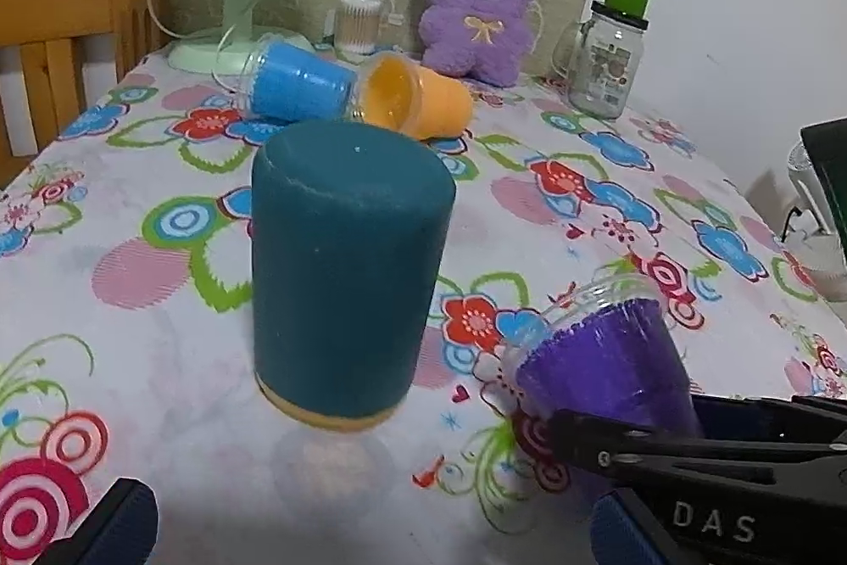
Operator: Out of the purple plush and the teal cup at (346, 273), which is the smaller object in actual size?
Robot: the teal cup
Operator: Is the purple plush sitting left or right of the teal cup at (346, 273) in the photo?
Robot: right
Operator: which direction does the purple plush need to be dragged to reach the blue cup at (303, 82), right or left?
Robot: left
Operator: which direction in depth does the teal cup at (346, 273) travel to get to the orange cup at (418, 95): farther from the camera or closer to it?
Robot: farther
